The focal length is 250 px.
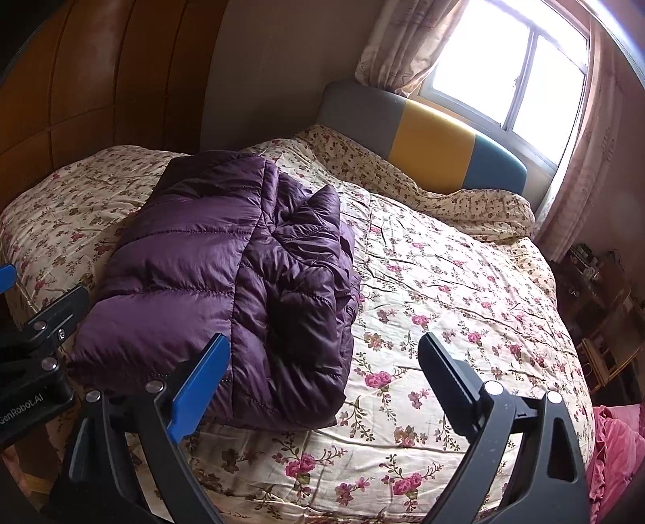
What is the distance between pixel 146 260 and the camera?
5.91 inches

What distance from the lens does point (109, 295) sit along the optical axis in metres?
0.128

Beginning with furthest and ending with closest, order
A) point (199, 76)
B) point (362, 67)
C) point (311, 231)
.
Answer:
point (199, 76) > point (362, 67) > point (311, 231)

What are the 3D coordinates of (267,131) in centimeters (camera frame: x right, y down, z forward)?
(-36.8, -92.7, 144.4)

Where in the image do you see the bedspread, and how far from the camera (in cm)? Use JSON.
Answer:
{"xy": [464, 302], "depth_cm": 38.4}

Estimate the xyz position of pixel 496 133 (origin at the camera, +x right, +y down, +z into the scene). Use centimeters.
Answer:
(106.6, -83.9, 107.3)

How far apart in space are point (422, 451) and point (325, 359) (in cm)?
15.0

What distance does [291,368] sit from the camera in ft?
0.478

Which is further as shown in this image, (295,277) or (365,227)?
(365,227)

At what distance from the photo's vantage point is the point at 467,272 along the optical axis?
468 millimetres

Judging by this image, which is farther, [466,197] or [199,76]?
[199,76]

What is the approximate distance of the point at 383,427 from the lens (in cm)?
19.2

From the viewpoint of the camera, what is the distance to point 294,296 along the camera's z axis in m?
0.170

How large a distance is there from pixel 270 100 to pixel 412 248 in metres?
1.459

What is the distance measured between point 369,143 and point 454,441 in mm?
1142

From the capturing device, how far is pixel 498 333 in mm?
342

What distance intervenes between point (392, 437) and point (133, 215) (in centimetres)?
48.5

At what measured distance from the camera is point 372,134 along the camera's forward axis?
101.2 centimetres

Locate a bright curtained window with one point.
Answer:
(504, 69)
